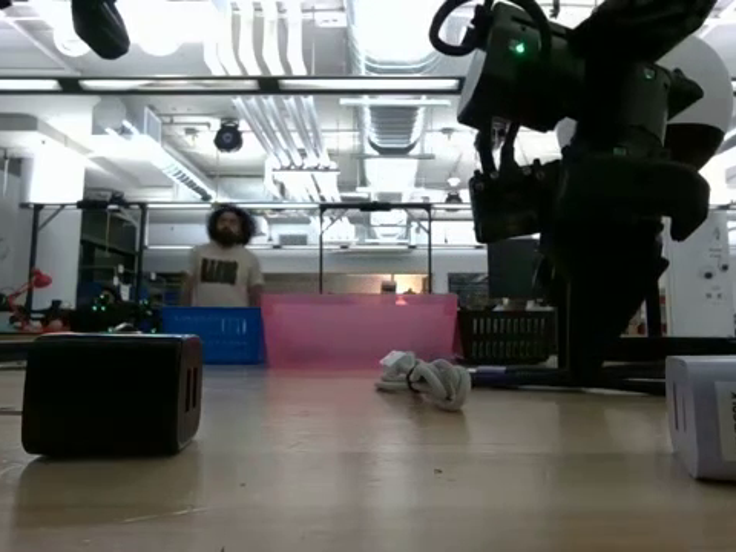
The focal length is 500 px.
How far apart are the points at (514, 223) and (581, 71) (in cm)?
9.7
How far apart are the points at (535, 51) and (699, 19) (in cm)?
11.0
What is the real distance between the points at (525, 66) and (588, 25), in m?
0.051
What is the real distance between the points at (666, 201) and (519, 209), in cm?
9.5
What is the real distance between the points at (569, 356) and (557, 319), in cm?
5.4
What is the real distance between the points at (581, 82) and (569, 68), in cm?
1.7
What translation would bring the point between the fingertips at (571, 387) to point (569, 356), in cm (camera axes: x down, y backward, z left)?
-2.0, 1.6, 0.7
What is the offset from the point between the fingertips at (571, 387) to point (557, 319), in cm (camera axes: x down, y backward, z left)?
-3.6, -3.4, -0.4
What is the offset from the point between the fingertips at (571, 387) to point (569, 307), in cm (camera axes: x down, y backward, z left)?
-4.7, 1.6, 0.7
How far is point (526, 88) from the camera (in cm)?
30.0
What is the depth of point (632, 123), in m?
0.296
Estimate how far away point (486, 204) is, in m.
0.304
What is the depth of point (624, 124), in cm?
29.7
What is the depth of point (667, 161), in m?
0.221
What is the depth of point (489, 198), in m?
0.304
